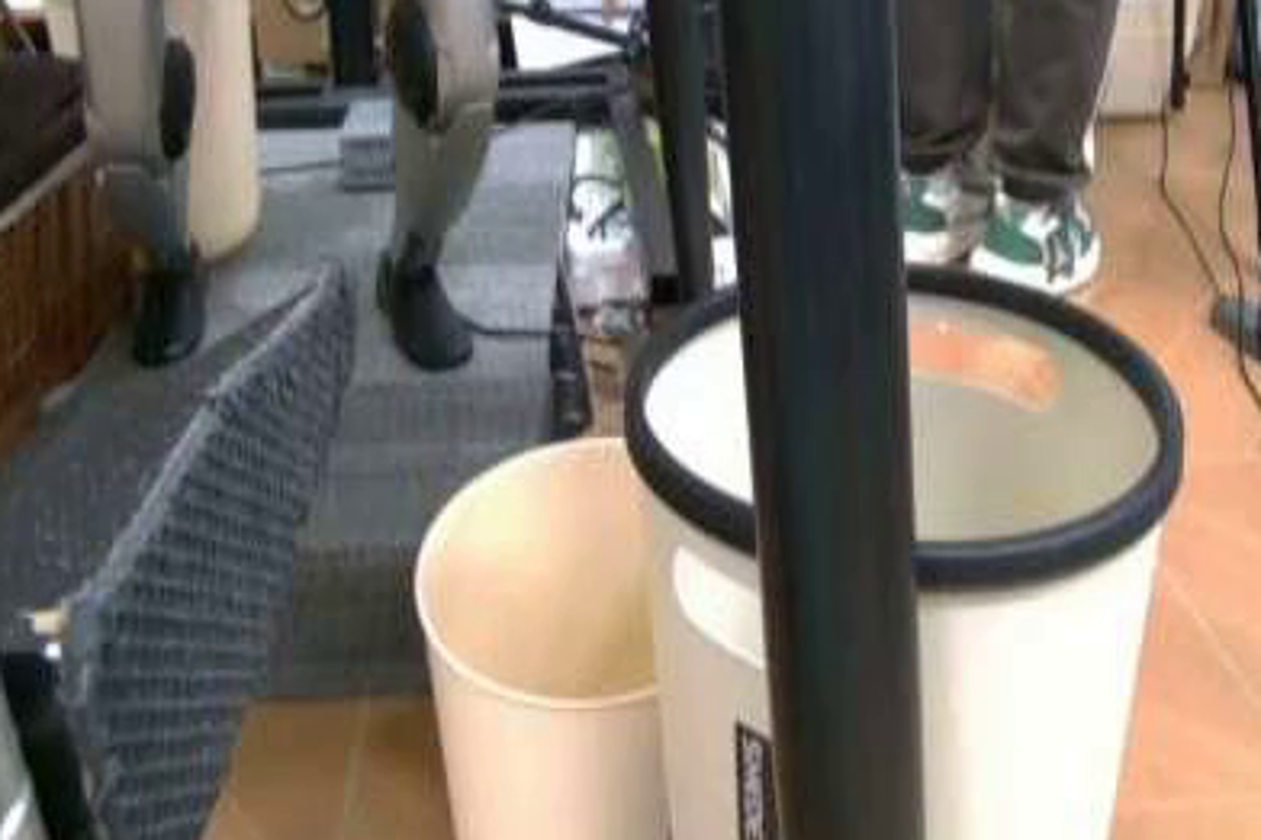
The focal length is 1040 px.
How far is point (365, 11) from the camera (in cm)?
183.6
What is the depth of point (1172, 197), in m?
1.904
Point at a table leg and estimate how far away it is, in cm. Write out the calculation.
Location: (802, 252)
Edges: (737, 254), (901, 245)
Span in the image = √((901 - 737)² + (254 - 245)²) = 164 px
Actual span ≈ 4.4 cm
Depth = focal length × actual span / span in the image = 1040 × 4.4 / 164 = 27.9 cm
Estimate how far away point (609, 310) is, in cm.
134.0
